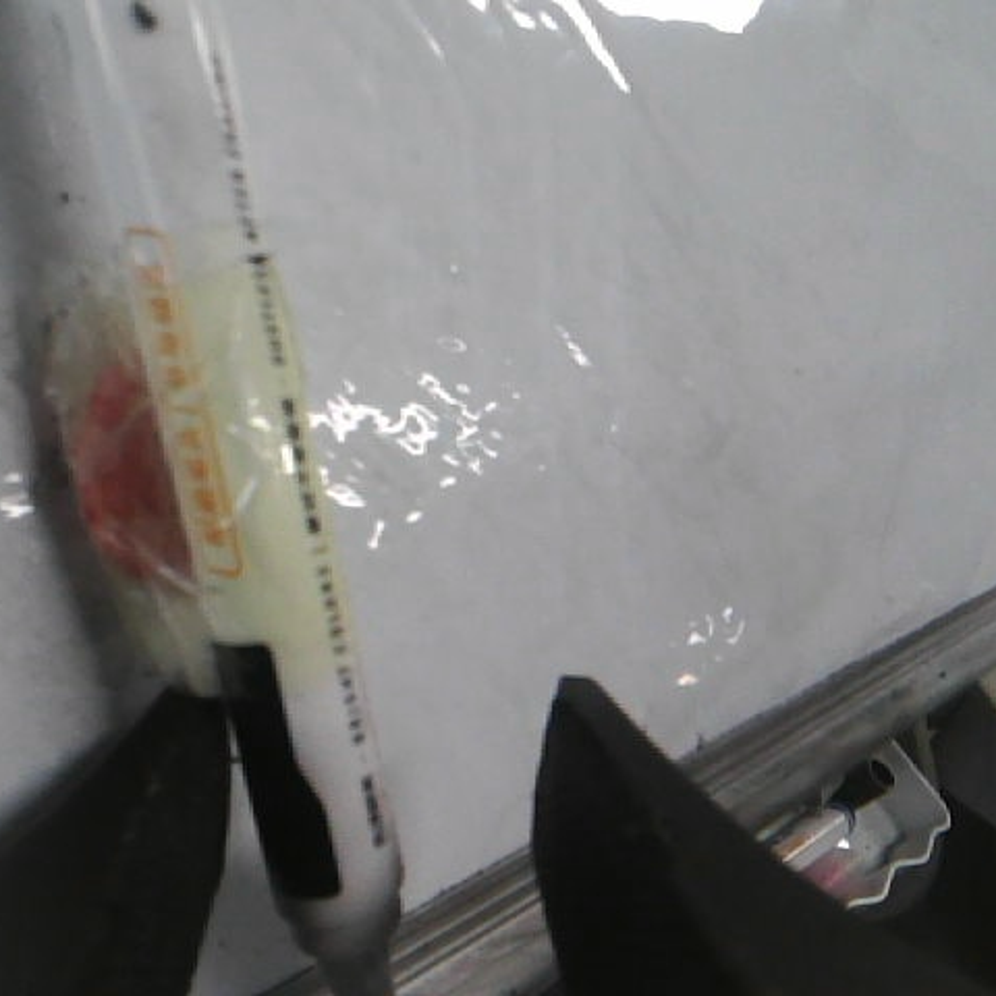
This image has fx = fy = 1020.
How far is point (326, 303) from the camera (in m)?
0.14
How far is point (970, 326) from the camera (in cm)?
28.4
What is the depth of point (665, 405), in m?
0.19
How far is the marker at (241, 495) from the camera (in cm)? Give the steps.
Real span ≈ 1.4 cm
Edges: (179, 510), (321, 478)
Span in the image = √((321 - 179)² + (510 - 478)²) = 146 px
Depth = focal length · real span / span in the image = 1020 · 1.4 / 146 = 9.8 cm
